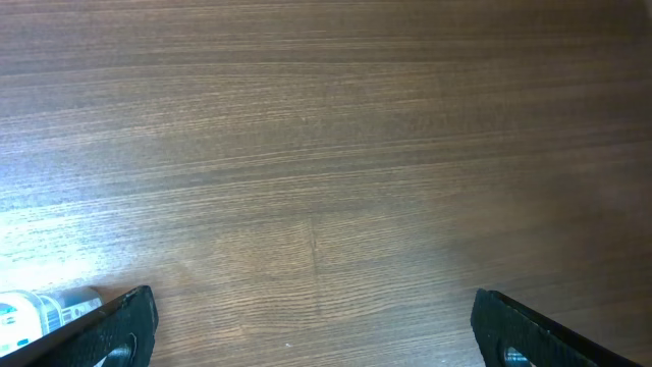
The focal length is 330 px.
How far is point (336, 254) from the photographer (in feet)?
1.08

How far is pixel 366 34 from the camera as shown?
14.87 inches

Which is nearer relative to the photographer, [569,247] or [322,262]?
[322,262]

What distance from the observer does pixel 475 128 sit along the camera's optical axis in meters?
0.37

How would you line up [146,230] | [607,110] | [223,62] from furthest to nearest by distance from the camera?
[607,110], [223,62], [146,230]

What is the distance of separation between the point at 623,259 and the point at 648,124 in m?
0.17

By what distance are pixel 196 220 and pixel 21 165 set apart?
16.9 centimetres

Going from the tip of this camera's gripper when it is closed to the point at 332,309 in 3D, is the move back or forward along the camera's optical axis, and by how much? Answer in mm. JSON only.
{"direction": "forward", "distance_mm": 224}

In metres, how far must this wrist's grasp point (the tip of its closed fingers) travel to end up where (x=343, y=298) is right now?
0.24

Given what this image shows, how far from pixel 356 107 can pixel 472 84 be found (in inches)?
5.67

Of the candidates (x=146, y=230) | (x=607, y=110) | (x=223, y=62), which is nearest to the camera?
(x=146, y=230)

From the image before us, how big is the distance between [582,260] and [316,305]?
0.975 feet

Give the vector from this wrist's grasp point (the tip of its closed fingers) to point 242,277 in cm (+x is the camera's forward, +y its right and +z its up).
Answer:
(22.0, -7.6, -5.6)

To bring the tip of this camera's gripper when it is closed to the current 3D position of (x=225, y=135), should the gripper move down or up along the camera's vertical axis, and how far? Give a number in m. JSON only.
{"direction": "up", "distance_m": 0.083}

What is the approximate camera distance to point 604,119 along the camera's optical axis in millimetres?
398

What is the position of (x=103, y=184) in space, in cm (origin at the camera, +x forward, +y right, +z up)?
(31.3, -21.0, -0.2)

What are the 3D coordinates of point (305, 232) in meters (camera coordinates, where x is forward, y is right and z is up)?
(0.329, -0.018, -0.050)

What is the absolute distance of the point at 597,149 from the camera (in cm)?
38.9

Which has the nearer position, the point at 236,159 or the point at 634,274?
the point at 236,159

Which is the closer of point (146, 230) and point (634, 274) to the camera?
point (146, 230)

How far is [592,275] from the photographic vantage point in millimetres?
359

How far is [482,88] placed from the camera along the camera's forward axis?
0.38 m

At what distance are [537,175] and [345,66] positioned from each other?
0.25 m

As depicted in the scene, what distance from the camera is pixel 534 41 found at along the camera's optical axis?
1.332ft

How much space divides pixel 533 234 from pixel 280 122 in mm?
300

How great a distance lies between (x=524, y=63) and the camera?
0.40 m

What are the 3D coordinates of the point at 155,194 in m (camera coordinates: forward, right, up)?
(0.318, -0.162, -0.012)
